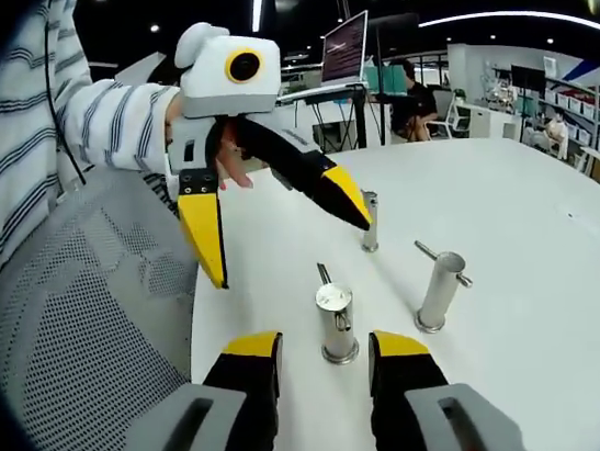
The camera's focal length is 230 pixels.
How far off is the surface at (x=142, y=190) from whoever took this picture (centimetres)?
25 centimetres from the camera.
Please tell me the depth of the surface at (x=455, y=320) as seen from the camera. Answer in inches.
6 inches.
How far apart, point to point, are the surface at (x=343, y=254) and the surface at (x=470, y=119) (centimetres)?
About 352 centimetres.
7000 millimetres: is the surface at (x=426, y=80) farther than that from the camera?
No.
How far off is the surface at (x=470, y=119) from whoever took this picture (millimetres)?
Roughly 2371 millimetres.
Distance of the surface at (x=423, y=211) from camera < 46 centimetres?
Yes.
